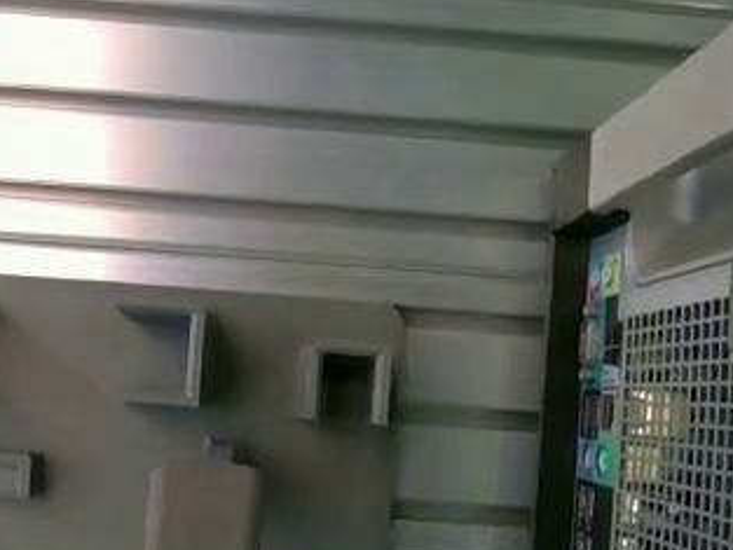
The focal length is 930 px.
How far does the camera sit from the point at (570,403)?
(A) 1147 millimeters
(B) 2012 millimeters
(C) 373 millimeters
(D) 654 millimeters
C
Estimate how far from the lens the point at (368,73) is.
(A) 400 millimeters
(B) 225 millimeters
(C) 711 millimeters
(D) 127 millimeters
A
Depth of the point at (567,403) from the viewer?
(A) 373 millimeters
(B) 625 millimeters
A
